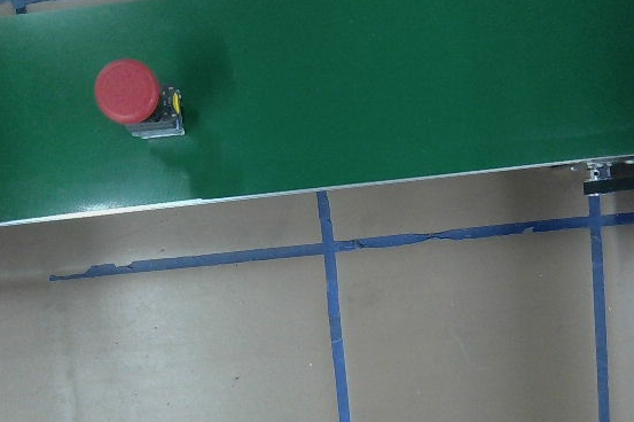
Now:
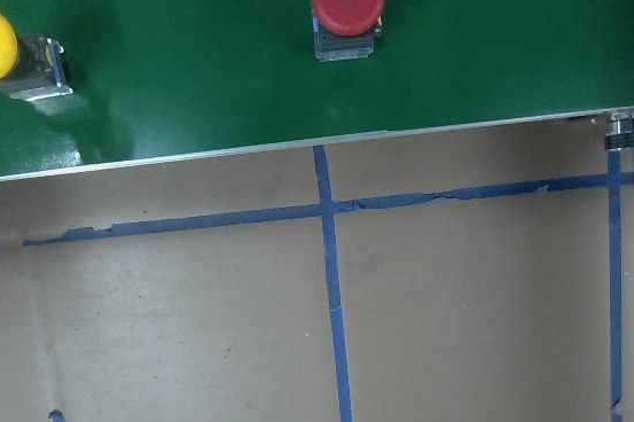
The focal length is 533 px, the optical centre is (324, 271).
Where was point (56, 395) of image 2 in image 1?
[75, 420]
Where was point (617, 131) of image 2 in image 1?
[594, 178]
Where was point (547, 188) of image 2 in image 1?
[532, 229]
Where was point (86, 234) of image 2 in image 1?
[108, 270]
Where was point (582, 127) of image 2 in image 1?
[564, 175]
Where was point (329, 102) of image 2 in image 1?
[330, 154]
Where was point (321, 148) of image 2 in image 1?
[324, 193]
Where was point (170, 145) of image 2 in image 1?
[187, 191]
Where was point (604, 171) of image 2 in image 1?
[586, 214]
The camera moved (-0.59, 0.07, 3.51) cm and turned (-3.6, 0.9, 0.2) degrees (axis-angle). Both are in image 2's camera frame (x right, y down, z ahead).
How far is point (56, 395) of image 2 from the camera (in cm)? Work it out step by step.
Match in image 1: (75, 420)
Lens distortion: small
With the camera's turn undone = (75, 420) rotated by (3.6, -0.9, -0.2) degrees = (69, 386)
Shift in x = 69 - 56 = 13 px
Pixels from centre = 69 - 324 = -255 px
Depth = (focal length × move right - pixels from centre × move ahead) / shift = (533 × (-0.59) - (-255) × 3.51) / 13 = (-314.47 - (-895.05)) / 13 = 580.58 / 13 = 44.7 cm
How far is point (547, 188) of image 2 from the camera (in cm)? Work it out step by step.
Match in image 1: (532, 229)
Lens distortion: small
With the camera's turn undone = (532, 229) rotated by (3.6, -0.9, -0.2) degrees = (524, 195)
Shift in x = 524 - 547 = -23 px
Pixels from centre = 524 - 324 = 200 px
Depth = (focal length × move right - pixels from centre × move ahead) / shift = (533 × (-0.59) - 200 × 3.51) / (-23) = (-314.47 - 702) / (-23) = -1016.47 / (-23) = 44.2 cm
